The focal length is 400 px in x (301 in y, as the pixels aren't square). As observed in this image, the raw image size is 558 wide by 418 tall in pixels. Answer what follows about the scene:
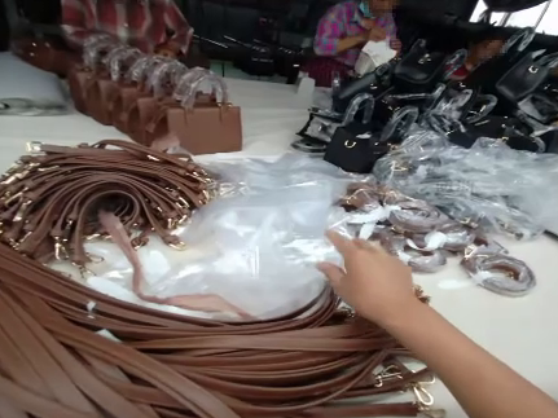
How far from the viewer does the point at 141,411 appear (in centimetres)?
33.3

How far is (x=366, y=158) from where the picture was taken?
2.969ft

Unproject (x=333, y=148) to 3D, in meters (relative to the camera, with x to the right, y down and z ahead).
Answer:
(0.129, -0.184, 0.924)

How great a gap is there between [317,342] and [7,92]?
1.177m

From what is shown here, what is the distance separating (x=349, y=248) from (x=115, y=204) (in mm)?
403

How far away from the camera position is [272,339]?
0.404 metres

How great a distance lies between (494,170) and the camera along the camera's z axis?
749mm

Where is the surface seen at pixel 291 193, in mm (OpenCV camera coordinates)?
(23, -33, 650)

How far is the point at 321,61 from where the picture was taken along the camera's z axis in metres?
1.909

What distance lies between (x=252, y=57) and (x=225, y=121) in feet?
7.684

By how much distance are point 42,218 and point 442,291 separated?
1.895 feet

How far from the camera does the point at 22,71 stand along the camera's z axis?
1280mm

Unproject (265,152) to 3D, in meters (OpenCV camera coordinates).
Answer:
(-0.027, -0.180, 0.981)

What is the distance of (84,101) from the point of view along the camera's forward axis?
1095 millimetres

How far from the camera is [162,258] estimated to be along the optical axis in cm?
57.0

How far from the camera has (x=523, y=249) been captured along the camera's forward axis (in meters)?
0.723
